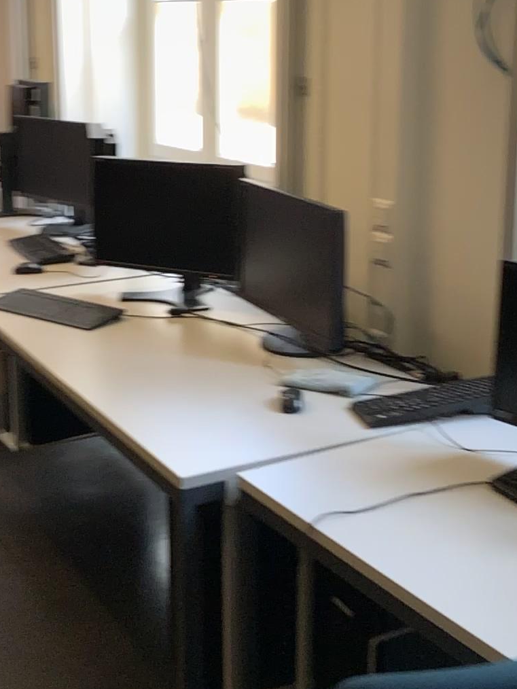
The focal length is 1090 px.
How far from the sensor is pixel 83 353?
2.96 metres

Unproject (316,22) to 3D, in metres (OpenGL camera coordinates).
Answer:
(0.18, 0.97, -3.19)

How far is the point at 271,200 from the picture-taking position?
301 cm

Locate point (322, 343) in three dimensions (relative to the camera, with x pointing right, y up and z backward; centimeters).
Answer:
(17, 0, -288)

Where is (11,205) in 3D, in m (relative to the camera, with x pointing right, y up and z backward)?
(-1.08, 0.61, -4.69)

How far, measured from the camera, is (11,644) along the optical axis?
294 cm

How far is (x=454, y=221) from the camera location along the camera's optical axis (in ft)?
9.38

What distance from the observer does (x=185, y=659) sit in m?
2.34

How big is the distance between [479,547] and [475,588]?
5.6 inches

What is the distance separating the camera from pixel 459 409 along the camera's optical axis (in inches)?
99.9

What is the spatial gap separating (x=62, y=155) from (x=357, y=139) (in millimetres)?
1768

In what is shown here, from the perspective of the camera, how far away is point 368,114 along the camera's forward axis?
311 centimetres

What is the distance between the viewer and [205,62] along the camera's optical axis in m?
3.56

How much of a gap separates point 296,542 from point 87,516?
5.70 feet

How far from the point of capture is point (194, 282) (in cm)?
342
